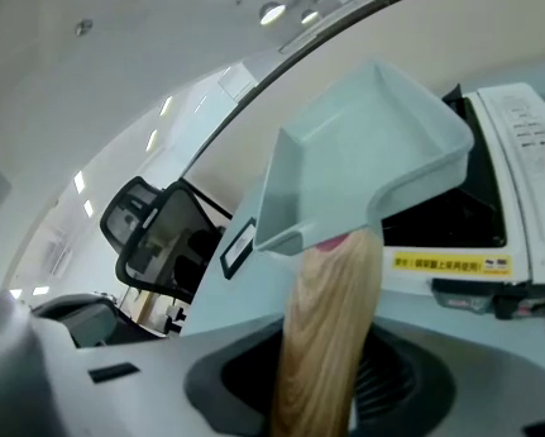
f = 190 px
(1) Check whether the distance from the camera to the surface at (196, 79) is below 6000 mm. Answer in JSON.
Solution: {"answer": true}
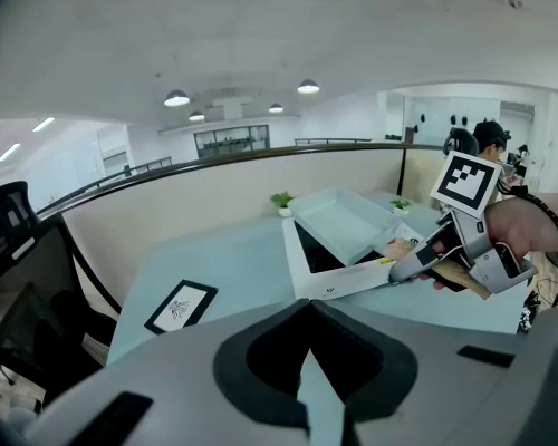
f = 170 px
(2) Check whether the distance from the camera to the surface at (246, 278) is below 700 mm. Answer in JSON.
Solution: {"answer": true}
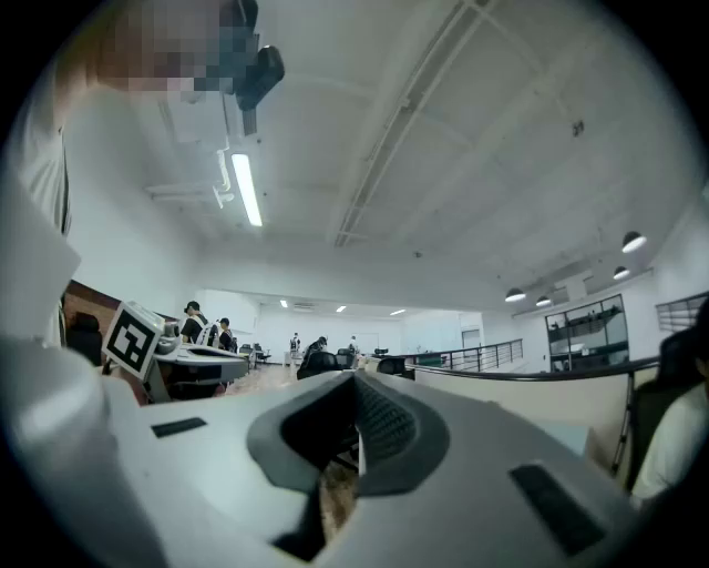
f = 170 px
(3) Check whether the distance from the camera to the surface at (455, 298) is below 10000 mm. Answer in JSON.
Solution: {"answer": true}
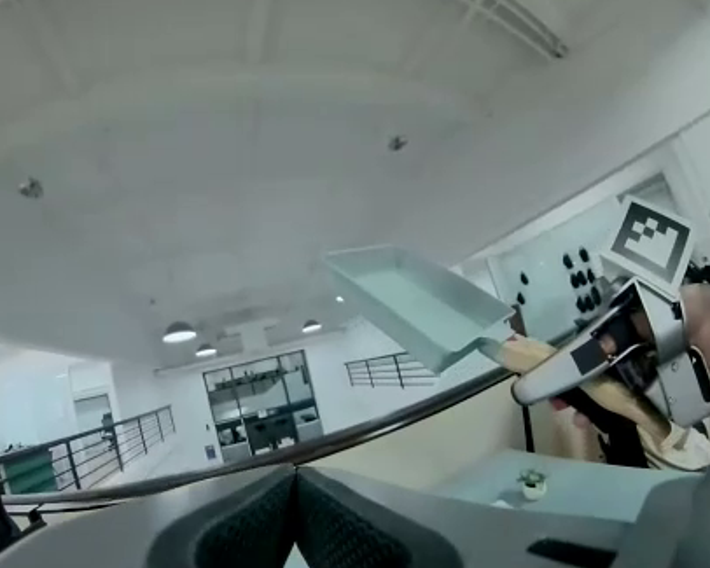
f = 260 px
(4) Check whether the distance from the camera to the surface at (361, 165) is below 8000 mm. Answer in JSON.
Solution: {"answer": true}
